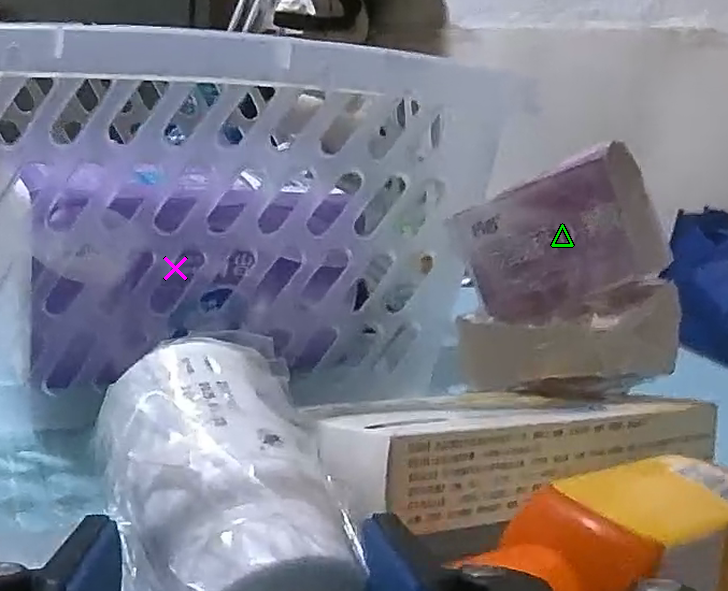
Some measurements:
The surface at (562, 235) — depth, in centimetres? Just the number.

24.3

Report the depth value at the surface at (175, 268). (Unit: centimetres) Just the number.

24.7

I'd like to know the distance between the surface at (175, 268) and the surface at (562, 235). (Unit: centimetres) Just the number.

12.1

